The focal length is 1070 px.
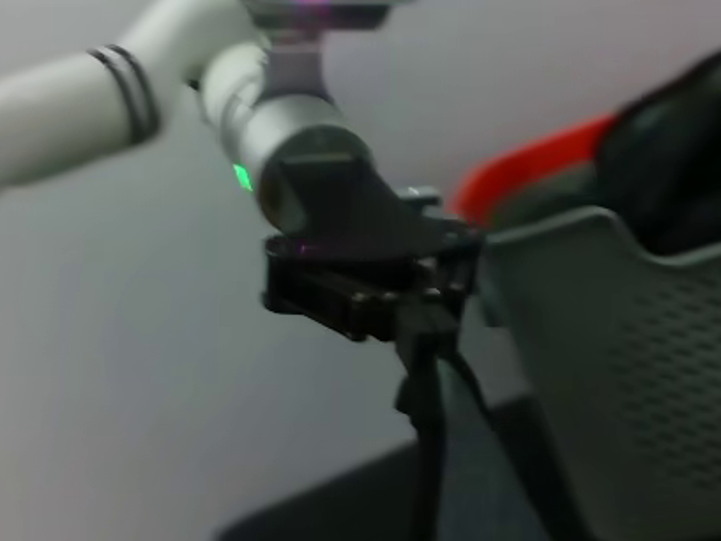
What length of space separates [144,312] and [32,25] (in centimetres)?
22.9

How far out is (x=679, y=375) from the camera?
1.712 feet

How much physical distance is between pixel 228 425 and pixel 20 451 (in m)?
0.167

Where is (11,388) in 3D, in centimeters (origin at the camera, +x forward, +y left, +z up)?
(83.9, 27.3, -9.2)

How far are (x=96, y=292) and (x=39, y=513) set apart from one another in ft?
0.610

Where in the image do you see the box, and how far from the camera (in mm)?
(702, 384), 521 mm

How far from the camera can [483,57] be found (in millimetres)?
797

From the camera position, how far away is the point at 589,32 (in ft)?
2.607

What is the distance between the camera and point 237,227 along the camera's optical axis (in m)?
0.817

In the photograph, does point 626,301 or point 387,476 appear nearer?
point 626,301

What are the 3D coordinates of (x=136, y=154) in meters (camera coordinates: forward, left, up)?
(0.804, 0.169, 0.088)

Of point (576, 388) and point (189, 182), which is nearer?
point (576, 388)

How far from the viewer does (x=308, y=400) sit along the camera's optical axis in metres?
0.836

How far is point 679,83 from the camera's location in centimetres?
68.7

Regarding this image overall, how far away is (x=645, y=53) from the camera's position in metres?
0.797

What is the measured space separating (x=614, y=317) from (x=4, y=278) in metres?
0.500

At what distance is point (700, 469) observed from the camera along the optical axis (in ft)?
1.758

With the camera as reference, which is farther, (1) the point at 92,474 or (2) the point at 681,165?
(1) the point at 92,474
